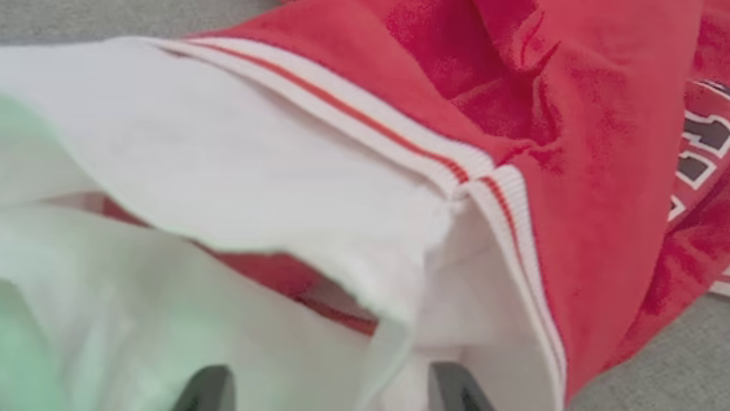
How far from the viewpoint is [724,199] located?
185 millimetres

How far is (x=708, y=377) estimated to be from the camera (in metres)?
0.166

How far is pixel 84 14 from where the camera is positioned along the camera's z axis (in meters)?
0.210

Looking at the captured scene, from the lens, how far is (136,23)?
8.29 inches

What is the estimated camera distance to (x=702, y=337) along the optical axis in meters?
0.173

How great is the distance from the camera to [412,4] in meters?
0.195
